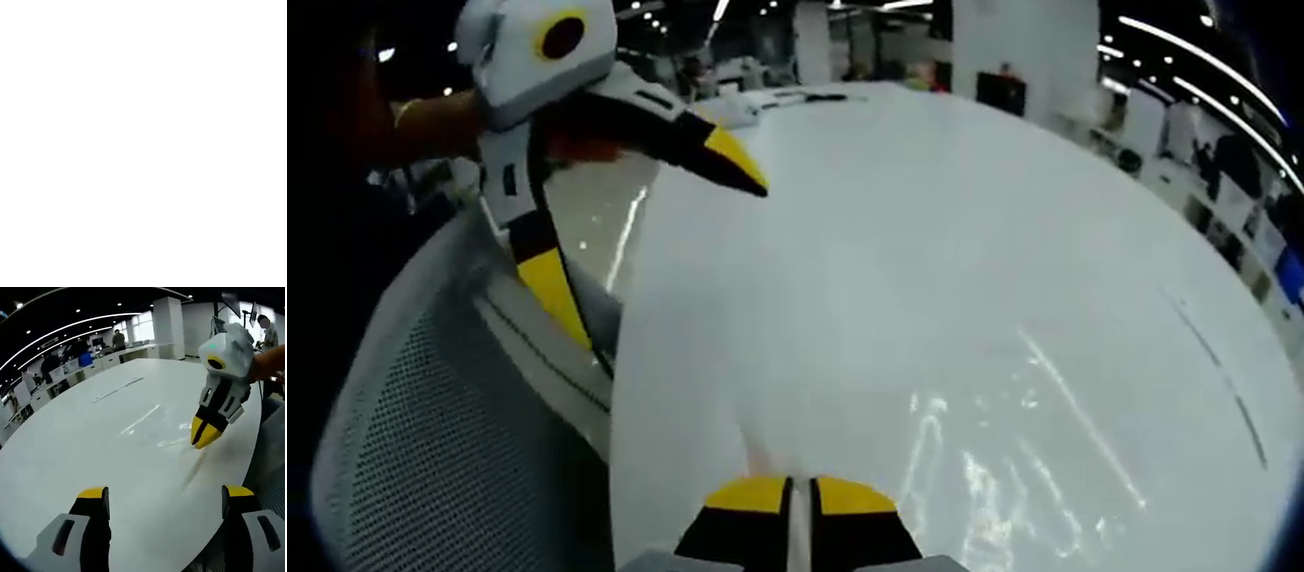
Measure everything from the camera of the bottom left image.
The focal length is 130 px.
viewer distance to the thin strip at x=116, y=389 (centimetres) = 59.4
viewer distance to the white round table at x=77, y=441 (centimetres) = 35.1
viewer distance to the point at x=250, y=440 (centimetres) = 21.8
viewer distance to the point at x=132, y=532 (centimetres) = 15.1
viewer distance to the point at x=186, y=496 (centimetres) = 17.9
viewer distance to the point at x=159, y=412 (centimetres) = 36.9
